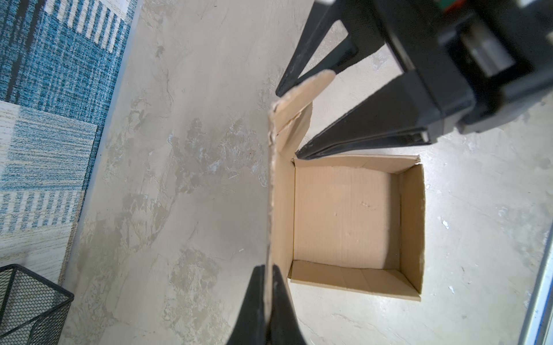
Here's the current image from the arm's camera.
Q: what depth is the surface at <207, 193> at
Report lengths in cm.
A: Approximately 33.8 cm
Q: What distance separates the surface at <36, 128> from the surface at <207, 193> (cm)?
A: Approximately 30.1 cm
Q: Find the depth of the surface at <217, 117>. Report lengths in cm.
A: Approximately 34.2 cm
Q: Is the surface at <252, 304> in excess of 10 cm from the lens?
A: Nope
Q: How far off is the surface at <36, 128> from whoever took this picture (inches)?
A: Approximately 12.7 in
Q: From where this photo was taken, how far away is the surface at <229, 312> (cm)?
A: Approximately 32.0 cm
